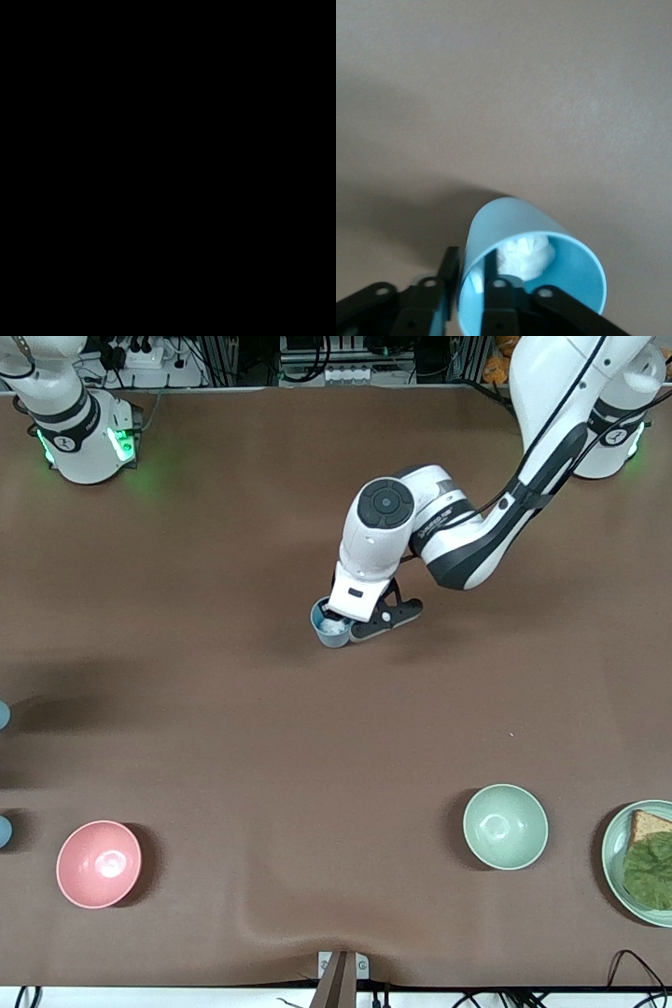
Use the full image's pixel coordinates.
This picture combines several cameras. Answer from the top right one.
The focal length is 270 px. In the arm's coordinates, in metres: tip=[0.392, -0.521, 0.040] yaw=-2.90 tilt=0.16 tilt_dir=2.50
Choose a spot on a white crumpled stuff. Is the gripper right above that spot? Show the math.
White crumpled stuff: at (525, 253)
Going straight down, the gripper lands at: (471, 273)
Error right in the image ≈ 0.037 m
Error up in the image ≈ 0.002 m
Image right, in the arm's axes = (cos(yaw), sin(yaw)) = (cos(-2.90), sin(-2.90)) = (-0.971, -0.239)
Image up, in the arm's axes = (-sin(yaw), cos(yaw)) = (0.239, -0.971)
Move = error right · image right + error up · image up = 0.037 · (-0.971, -0.239) + 0.002 · (0.239, -0.971) = (-0.035, -0.011) m
New position = tip + move = (0.392, -0.521) + (-0.035, -0.011) = (0.357, -0.532) m
Distance to move = √((-0.035)² + (-0.011)²) = 0.037 m
Lined up (within 0.02 m)? 0.037 ≥ 0.02, so no
